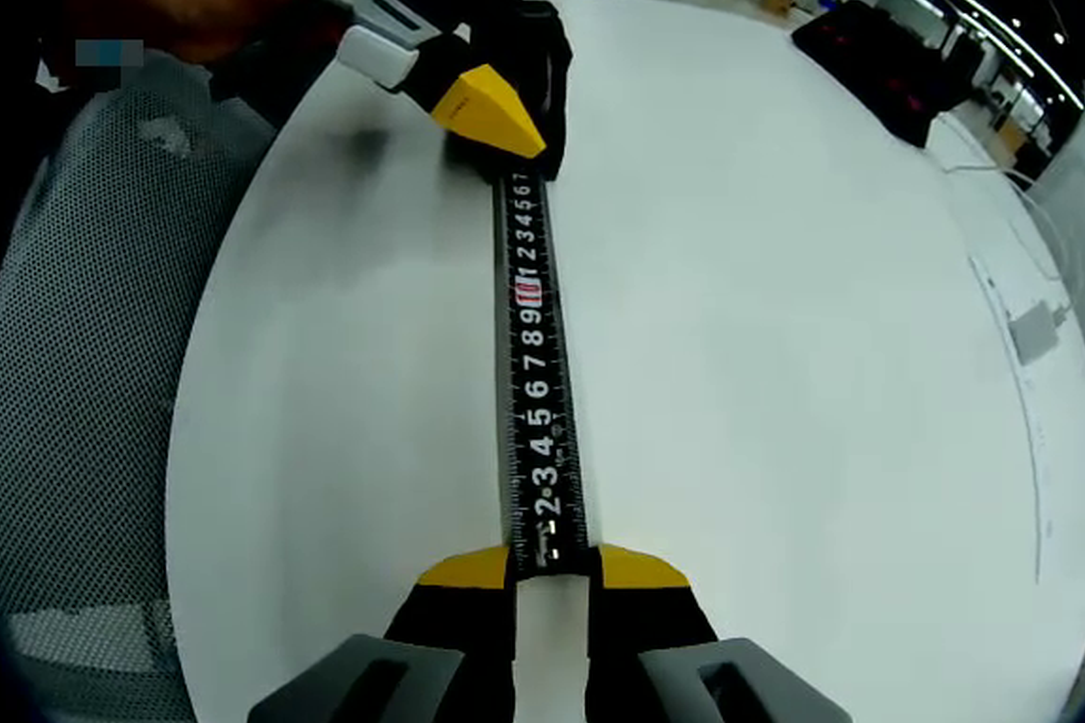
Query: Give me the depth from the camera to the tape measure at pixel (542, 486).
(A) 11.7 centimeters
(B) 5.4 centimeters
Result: (A) 11.7 centimeters
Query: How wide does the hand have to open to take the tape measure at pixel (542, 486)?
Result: 2.3 centimeters
